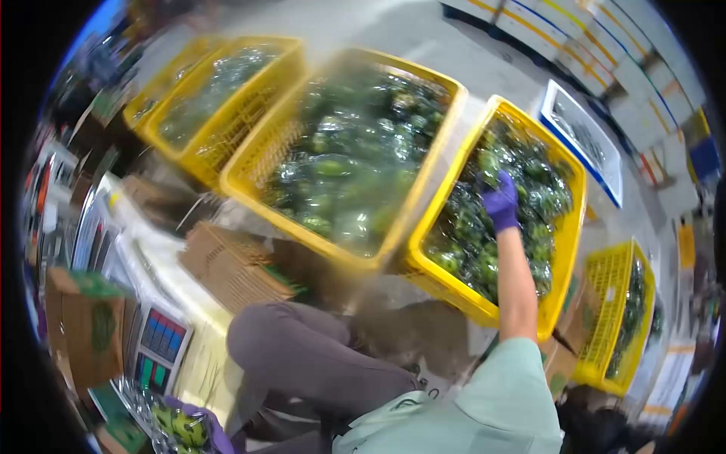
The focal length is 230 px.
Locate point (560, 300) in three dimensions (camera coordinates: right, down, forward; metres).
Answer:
(0.442, 0.165, 0.418)

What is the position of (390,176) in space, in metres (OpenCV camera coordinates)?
(0.031, -0.129, 0.528)

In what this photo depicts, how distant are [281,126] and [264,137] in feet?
0.231

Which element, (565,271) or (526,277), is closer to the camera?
(526,277)

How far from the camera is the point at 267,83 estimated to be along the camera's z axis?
0.587 metres

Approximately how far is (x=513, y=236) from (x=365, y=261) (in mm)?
296

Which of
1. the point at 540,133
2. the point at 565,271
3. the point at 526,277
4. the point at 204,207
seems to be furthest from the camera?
the point at 204,207

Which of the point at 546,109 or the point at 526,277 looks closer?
the point at 526,277

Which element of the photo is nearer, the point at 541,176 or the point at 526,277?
the point at 526,277

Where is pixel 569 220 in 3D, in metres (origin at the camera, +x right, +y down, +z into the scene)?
(0.579, -0.034, 0.526)

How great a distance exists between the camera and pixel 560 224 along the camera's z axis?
549 mm

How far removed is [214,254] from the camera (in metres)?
0.441

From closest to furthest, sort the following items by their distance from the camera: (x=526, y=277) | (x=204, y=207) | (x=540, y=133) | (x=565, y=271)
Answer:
1. (x=526, y=277)
2. (x=565, y=271)
3. (x=540, y=133)
4. (x=204, y=207)

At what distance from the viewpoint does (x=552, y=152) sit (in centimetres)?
57.8

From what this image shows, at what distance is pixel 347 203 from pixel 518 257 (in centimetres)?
38.0

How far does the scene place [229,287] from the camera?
42.9 centimetres

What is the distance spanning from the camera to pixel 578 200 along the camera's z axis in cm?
52.0

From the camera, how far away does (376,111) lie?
0.618 metres

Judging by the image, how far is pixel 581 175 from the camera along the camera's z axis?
1.752 ft

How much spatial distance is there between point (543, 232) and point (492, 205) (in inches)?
10.65

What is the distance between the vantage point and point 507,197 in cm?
44.2

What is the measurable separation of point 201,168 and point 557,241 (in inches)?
41.14

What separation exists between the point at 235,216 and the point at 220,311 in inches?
16.97
